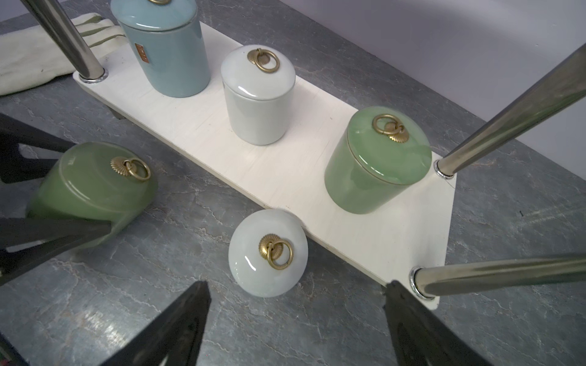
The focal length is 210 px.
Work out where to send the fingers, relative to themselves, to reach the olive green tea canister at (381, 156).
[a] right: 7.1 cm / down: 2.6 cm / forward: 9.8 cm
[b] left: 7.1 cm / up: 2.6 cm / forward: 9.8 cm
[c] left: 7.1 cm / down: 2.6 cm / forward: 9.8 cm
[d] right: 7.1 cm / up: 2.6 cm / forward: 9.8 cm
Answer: d
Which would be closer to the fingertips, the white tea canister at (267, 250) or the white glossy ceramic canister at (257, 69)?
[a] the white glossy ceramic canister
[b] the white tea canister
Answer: b
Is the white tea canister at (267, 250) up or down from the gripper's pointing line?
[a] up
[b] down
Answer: b
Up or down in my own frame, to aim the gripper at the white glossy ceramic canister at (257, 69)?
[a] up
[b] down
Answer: a
